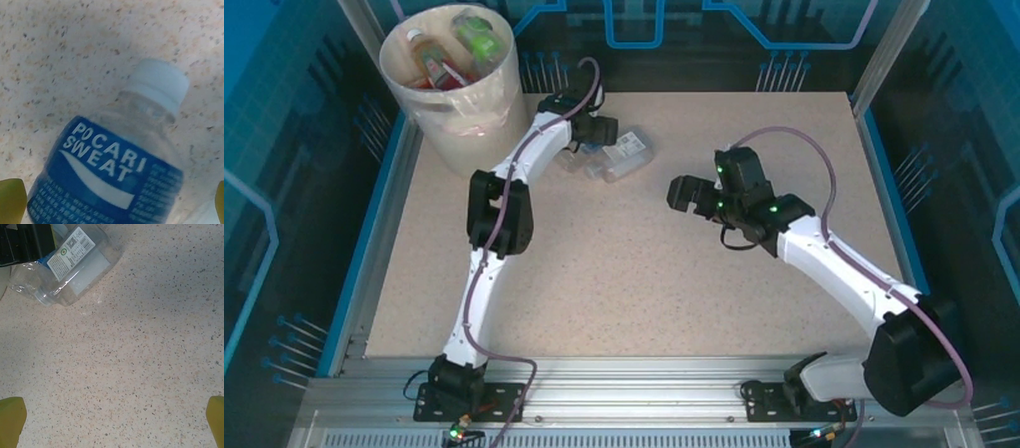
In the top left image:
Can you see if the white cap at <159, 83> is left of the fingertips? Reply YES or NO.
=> NO
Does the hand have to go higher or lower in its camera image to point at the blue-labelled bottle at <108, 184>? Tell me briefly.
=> Camera frame says up.
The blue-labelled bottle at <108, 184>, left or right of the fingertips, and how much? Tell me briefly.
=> Just about 4 millimeters left.
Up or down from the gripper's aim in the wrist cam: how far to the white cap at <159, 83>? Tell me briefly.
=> It's 35 millimeters up.
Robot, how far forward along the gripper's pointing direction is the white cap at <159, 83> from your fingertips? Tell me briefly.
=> Estimated 33 millimeters.
